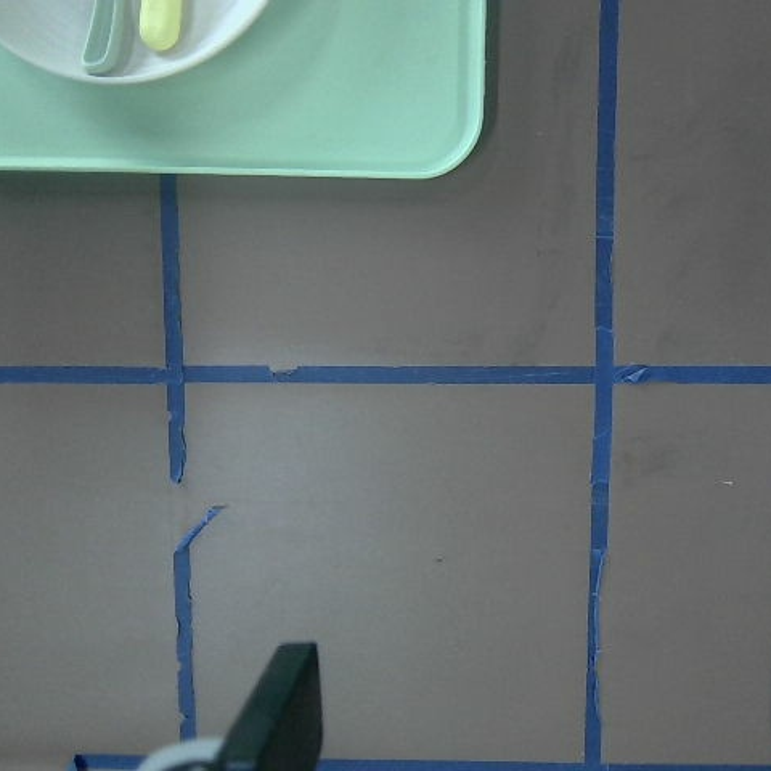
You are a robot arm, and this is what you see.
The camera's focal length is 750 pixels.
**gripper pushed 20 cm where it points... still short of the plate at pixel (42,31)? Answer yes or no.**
yes

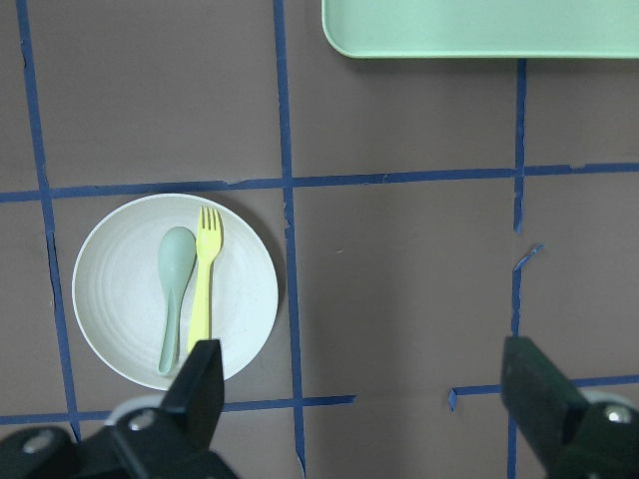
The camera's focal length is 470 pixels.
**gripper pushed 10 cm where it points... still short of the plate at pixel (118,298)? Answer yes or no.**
yes

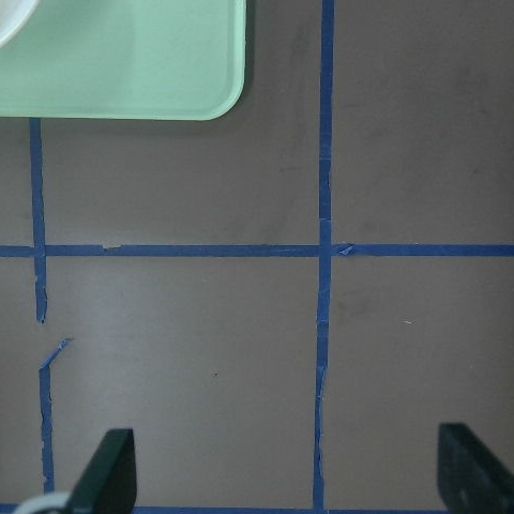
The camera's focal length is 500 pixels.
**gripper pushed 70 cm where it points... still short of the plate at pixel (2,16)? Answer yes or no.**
no

